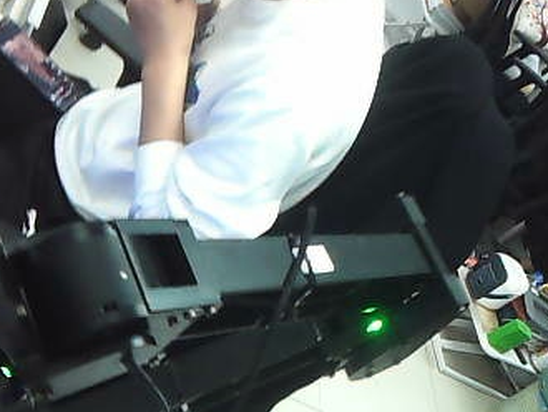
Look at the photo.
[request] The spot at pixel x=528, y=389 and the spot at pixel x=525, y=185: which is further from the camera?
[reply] the spot at pixel x=525, y=185
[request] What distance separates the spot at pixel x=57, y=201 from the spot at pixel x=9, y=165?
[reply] around 8.4 cm
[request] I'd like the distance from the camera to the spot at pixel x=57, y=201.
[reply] around 112.1 cm
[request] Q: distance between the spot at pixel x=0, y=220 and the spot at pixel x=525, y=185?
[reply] around 275.3 cm
